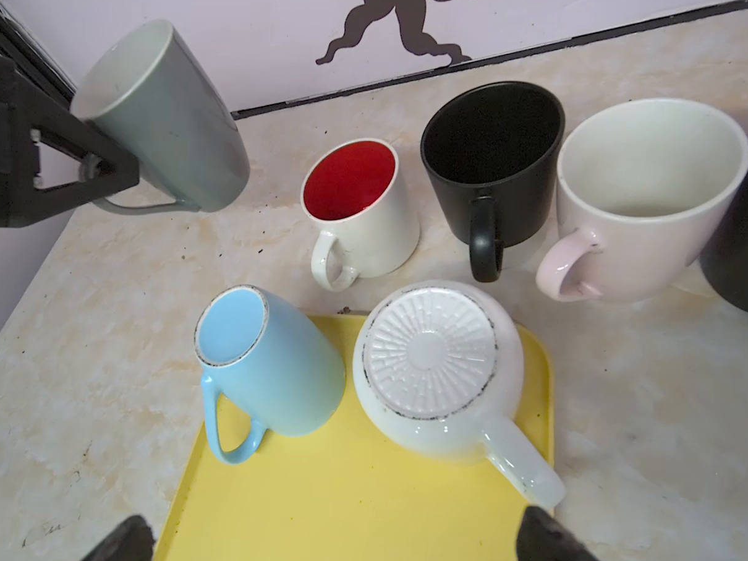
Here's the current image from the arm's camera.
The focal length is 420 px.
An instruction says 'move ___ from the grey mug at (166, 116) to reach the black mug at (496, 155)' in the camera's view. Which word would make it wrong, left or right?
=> left
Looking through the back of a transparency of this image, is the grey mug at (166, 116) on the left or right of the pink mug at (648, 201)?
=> right
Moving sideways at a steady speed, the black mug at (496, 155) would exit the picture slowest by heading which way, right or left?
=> left
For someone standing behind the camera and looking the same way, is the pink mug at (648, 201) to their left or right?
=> right
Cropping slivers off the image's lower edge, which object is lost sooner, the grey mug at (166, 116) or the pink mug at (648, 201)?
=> the pink mug
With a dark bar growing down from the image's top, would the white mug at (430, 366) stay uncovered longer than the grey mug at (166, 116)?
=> yes
